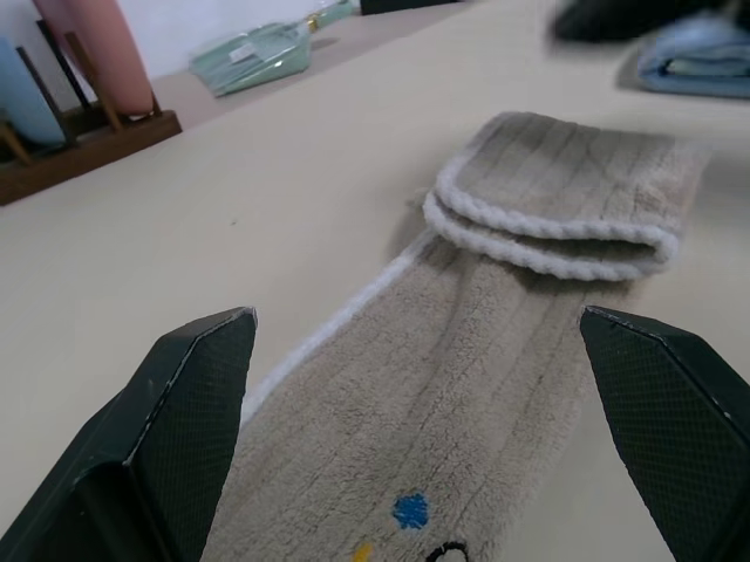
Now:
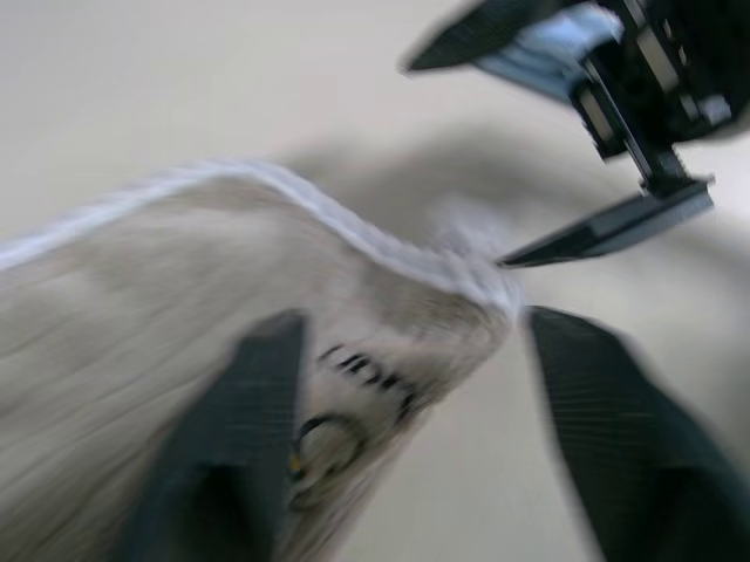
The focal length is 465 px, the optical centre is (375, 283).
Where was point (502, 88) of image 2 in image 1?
[684, 103]
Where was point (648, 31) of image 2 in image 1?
out of view
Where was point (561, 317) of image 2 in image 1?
on the gripper
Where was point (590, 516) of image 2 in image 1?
on the gripper
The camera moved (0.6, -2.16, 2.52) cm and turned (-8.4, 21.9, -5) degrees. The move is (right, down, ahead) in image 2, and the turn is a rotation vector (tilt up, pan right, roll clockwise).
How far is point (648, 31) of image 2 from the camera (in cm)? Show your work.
Match in image 1: out of view, so can't triangulate
Depth ≈ 16.3 cm
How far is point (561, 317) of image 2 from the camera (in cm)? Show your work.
Match in image 1: it moves with the camera, so can't triangulate
Depth ≈ 9.8 cm
